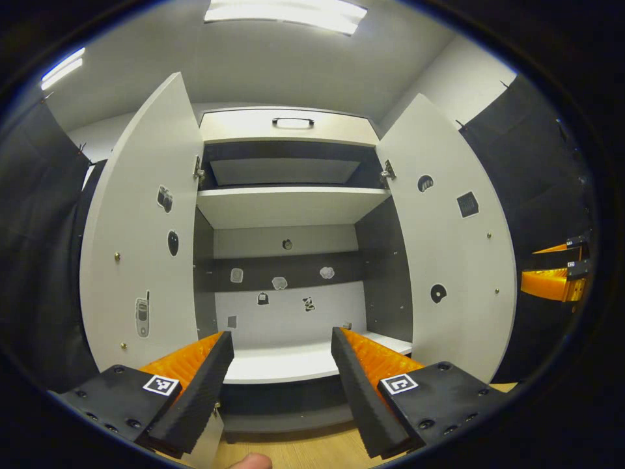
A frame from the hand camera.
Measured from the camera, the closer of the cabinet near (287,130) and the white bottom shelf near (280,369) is the white bottom shelf.
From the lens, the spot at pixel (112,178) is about 115mm away.
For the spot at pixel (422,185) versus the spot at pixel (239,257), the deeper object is the spot at pixel (239,257).
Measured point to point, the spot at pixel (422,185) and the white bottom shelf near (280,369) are 522mm apart.
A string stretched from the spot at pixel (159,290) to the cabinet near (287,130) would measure 501mm.
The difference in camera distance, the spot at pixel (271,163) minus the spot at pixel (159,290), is 387mm.
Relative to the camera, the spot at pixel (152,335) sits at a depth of 158mm.
